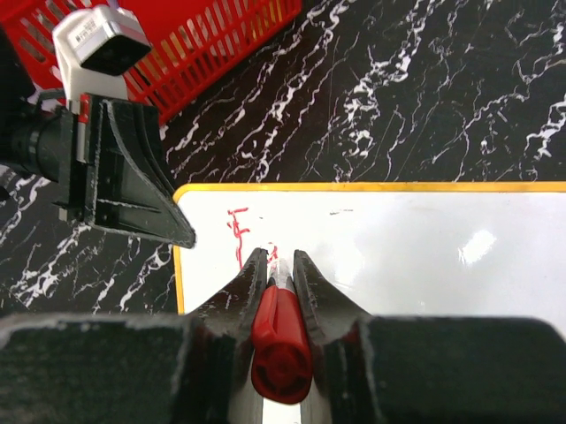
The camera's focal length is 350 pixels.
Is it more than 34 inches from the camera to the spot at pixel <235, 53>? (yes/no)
No
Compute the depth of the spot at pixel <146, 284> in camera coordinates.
Approximately 15.8 inches
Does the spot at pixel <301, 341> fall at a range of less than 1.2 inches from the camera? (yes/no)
No
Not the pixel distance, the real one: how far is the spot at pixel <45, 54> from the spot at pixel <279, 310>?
Approximately 16.7 inches
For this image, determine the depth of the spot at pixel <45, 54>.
Approximately 14.4 inches
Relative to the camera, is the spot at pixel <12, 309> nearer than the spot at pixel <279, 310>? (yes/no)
No
